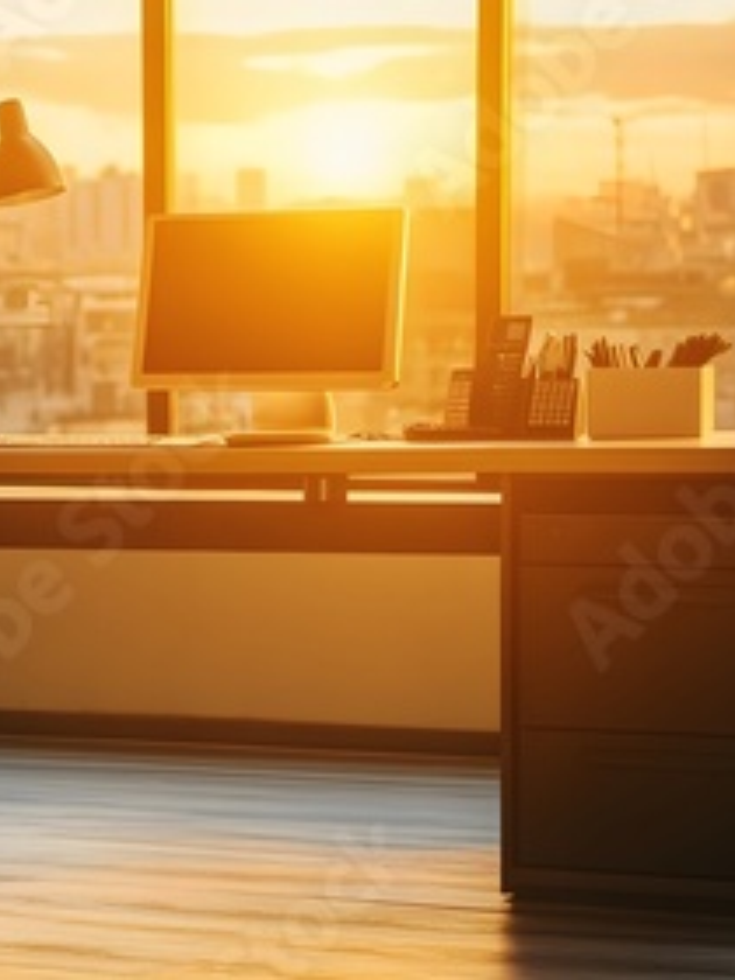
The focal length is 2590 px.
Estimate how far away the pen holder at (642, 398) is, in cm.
477.3
